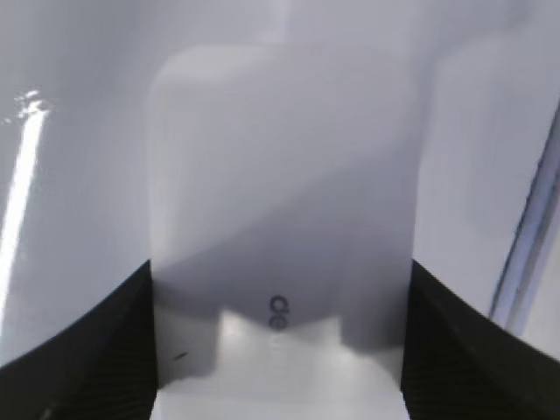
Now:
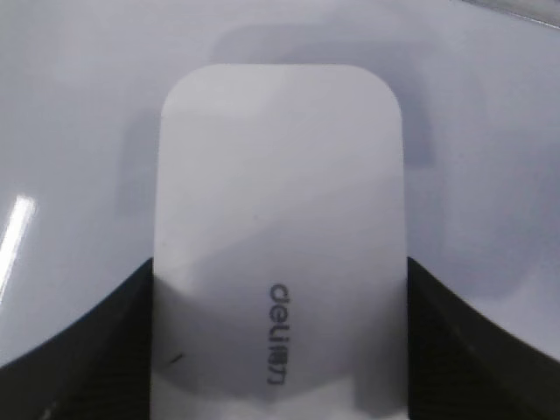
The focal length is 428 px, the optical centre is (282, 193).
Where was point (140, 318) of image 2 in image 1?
on the gripper
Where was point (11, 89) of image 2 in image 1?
out of view
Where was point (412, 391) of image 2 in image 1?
on the gripper
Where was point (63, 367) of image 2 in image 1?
on the gripper
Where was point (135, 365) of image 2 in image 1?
on the gripper
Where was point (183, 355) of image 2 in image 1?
moved
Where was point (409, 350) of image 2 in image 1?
on the gripper
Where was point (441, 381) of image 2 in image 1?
on the gripper
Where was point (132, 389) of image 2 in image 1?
on the gripper
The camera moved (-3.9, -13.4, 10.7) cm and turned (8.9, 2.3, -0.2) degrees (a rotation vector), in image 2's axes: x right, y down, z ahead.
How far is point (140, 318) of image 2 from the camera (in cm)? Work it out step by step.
Same point in image 1: it moves with the camera, so can't triangulate
Estimated depth ≈ 9.5 cm
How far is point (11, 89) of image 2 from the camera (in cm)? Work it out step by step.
Same point in image 1: out of view, so can't triangulate
Estimated depth ≈ 14.4 cm
